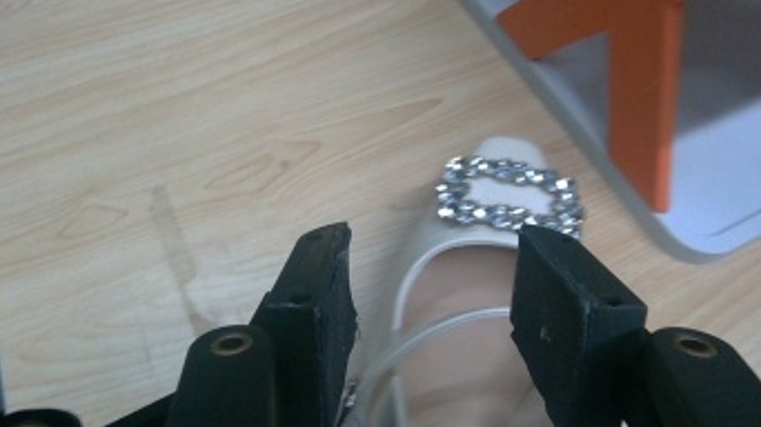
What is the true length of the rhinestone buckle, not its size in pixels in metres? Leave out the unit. 0.057
